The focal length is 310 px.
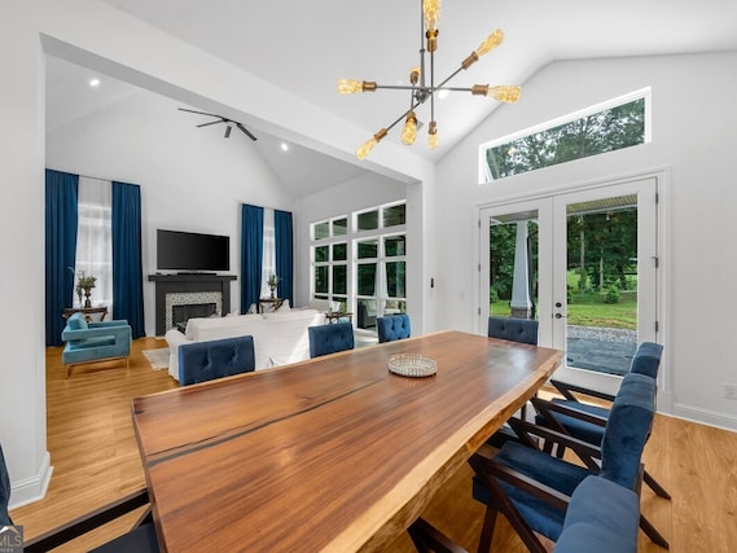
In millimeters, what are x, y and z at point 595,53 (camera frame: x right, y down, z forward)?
(2346, -2321, 3330)

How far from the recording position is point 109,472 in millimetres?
1953

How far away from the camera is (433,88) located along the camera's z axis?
1758mm

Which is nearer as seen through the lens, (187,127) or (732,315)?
(732,315)

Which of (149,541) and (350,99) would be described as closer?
(149,541)

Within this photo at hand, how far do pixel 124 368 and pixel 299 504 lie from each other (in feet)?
15.2

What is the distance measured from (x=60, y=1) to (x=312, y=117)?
6.25ft

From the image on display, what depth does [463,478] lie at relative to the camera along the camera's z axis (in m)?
2.01

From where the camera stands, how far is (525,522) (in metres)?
1.13

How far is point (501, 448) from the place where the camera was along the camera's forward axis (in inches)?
57.6

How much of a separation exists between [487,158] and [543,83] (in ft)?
3.24

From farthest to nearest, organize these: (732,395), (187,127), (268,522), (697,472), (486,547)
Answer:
(187,127) > (732,395) > (697,472) > (486,547) > (268,522)

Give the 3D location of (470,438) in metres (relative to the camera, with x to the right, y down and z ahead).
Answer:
(0.34, 0.54, 1.05)

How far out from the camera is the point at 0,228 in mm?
1605

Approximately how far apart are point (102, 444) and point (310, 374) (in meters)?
1.95

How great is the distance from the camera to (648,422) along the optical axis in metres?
1.05

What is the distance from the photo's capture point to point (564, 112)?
3643 millimetres

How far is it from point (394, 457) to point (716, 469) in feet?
8.74

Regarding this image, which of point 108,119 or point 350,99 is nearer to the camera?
point 350,99

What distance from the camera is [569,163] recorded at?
11.9ft

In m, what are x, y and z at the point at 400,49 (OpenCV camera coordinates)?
(0.29, -2.13, 2.92)

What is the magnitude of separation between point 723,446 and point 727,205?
194 centimetres

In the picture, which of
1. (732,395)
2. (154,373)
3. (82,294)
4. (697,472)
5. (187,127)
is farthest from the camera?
(187,127)
